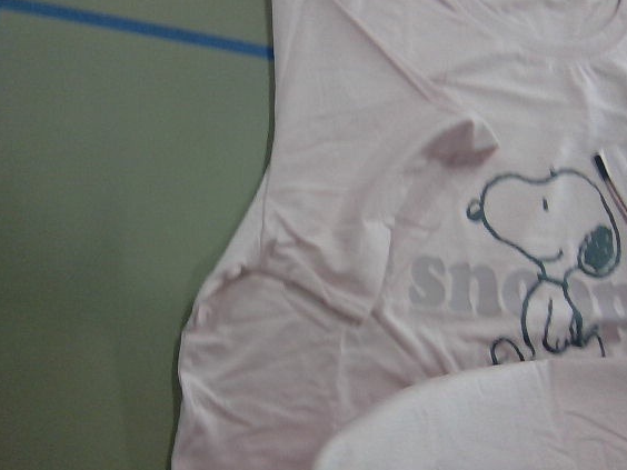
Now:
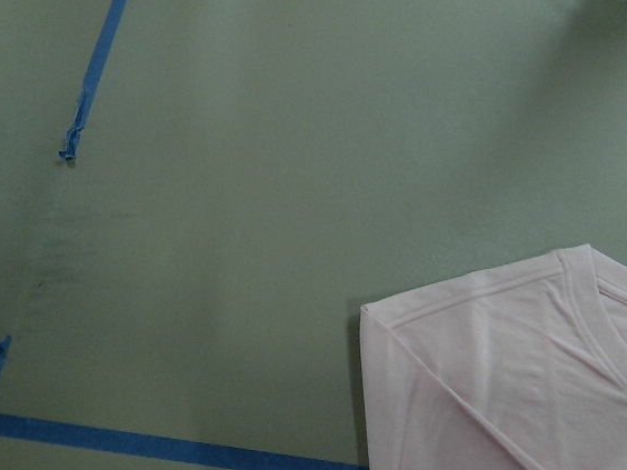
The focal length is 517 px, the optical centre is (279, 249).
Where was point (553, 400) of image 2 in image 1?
[407, 15]
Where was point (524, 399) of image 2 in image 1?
[387, 12]
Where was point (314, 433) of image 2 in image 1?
[237, 23]
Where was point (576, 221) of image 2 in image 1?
out of view
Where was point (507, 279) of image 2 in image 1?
out of view
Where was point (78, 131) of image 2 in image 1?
out of view
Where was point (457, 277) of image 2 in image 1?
out of view
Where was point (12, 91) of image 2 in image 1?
out of view
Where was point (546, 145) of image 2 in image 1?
out of view
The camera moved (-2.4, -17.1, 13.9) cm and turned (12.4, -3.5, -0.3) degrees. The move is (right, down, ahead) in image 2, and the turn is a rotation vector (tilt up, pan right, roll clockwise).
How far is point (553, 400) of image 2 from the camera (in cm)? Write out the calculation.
Match in image 1: (407, 15)
Lens distortion: small
Corrected for the turn = (407, 15) rotated by (-12.4, 3.5, 0.3) degrees = (432, 138)
Parallax in y = 138 − 400 = -262 px
Pixels from centre = 138 − 249 = -111 px
Depth = (focal length × move down − pixels from centre × move ahead) ÷ parallax = (517 × (-17.1) − (-111) × 13.9) ÷ (-262) = (-8840.7 − (-1542.9)) ÷ (-262) = -7297.8 ÷ (-262) = 27.9 cm
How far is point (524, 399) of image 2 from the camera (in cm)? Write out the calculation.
Match in image 1: (387, 12)
Lens distortion: small
Corrected for the turn = (387, 12) rotated by (-12.4, 3.5, 0.3) degrees = (413, 135)
Parallax in y = 135 − 399 = -264 px
Pixels from centre = 135 − 249 = -114 px
Depth = (focal length × move down − pixels from centre × move ahead) ÷ parallax = (517 × (-17.1) − (-114) × 13.9) ÷ (-264) = (-8840.7 − (-1584.6)) ÷ (-264) = -7256.1 ÷ (-264) = 27.5 cm
